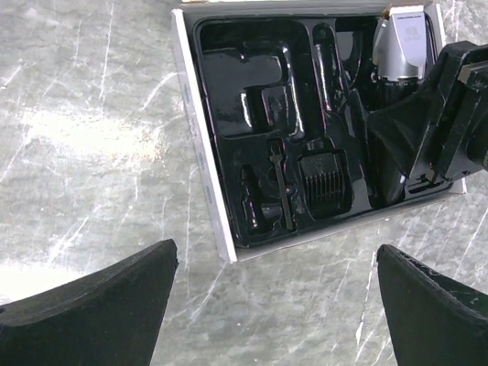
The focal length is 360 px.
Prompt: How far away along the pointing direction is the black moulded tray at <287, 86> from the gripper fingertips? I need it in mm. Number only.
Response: 238

